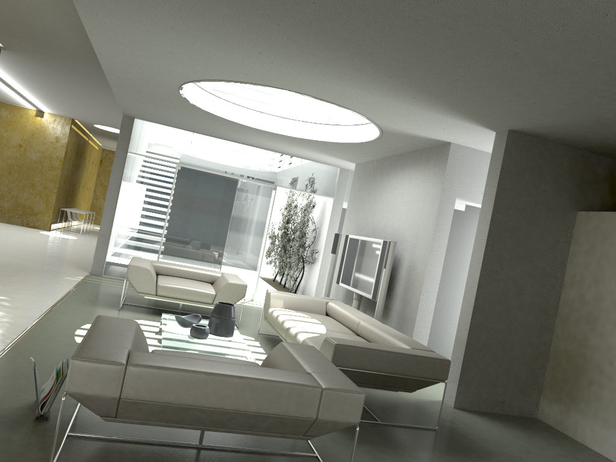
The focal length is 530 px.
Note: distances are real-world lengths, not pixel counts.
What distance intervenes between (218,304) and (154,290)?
1615mm

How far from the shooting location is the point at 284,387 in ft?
8.84

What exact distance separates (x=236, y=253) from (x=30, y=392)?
6106 mm

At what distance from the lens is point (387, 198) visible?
7544 mm

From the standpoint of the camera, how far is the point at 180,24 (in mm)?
4017

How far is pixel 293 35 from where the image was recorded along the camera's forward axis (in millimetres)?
3784

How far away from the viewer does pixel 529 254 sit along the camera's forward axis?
205 inches

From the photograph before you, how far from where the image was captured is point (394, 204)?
7.27 metres

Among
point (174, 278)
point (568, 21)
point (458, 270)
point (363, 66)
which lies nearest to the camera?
point (568, 21)

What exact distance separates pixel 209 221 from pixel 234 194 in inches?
25.5

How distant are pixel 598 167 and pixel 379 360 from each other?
314 centimetres

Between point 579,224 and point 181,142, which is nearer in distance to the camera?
point 579,224

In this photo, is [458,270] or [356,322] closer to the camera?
[356,322]

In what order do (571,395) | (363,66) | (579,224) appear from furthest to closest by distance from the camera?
(579,224), (571,395), (363,66)

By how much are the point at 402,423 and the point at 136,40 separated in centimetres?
393

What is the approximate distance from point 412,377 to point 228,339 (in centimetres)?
184

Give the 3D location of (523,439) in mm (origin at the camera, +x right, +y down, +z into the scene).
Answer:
(1825, 1764, 4515)

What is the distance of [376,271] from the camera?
6.82m

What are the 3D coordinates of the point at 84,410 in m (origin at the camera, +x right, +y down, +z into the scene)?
(-1.38, 1.11, 3.29)

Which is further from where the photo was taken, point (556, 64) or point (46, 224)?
point (46, 224)

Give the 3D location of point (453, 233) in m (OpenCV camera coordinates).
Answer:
(1.73, 0.03, 6.34)

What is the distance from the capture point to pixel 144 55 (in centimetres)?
506

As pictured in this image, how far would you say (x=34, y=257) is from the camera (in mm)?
9481
